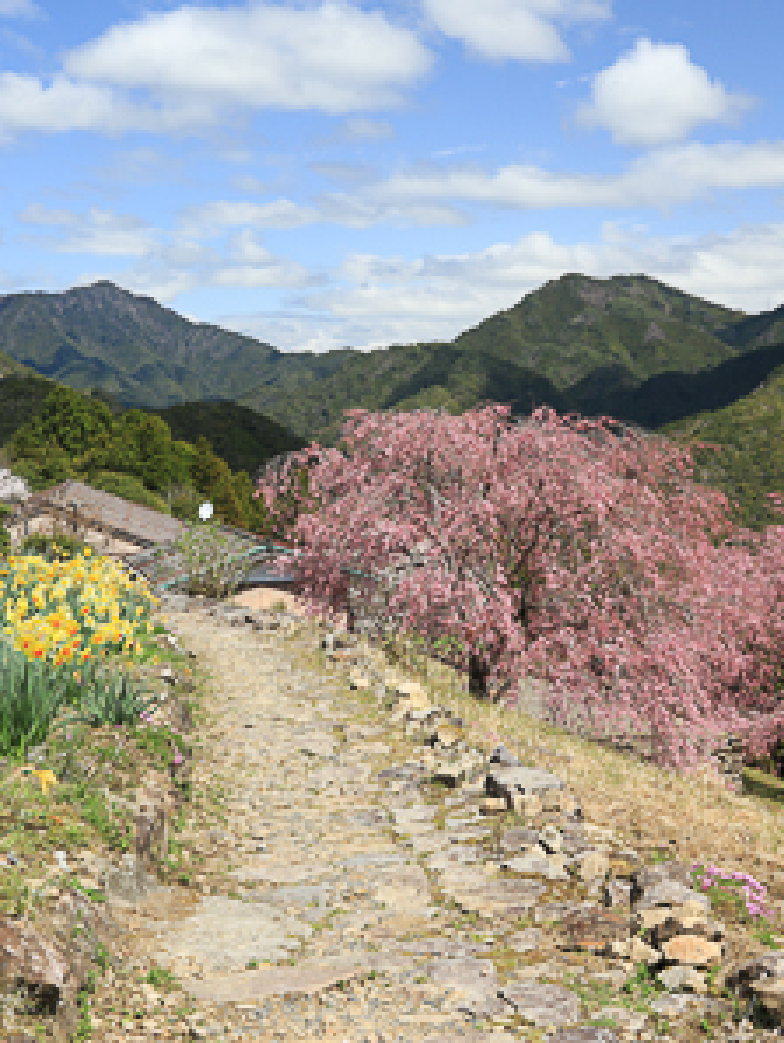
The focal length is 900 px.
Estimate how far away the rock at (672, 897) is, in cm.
437.7
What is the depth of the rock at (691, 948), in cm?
399.8
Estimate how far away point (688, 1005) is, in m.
3.758
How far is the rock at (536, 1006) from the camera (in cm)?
387.3
